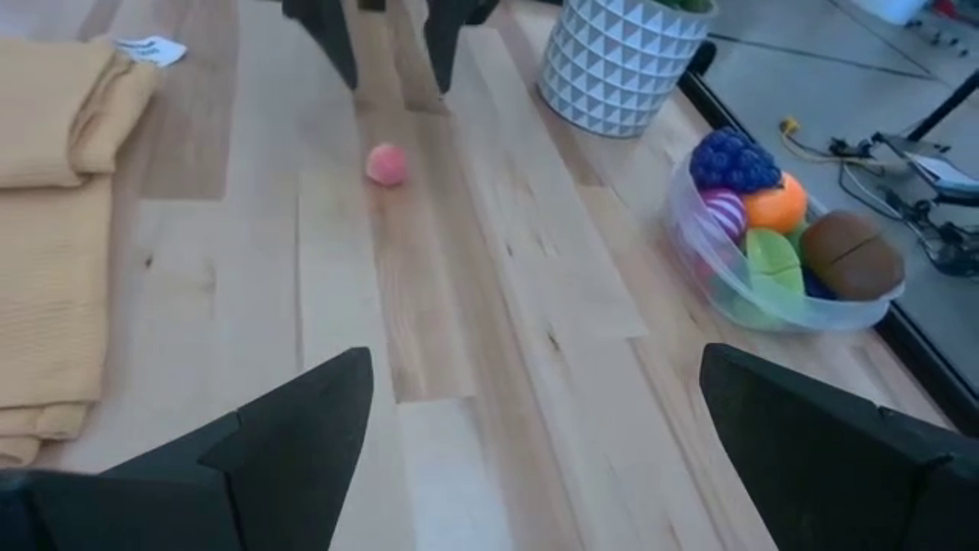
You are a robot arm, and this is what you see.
> What is the remaining forward travel for the fingers to reach the plant pot at (623, 43)? A rough figure will do. Reply in plain English.
The plant pot at (623, 43): 14 inches.
> Tell me the horizontal and vertical moves to align the end effector with the plant pot at (623, 43). A rough figure will do. Reply in plain English.
Correction is 4 inches to the right and 4 inches up.
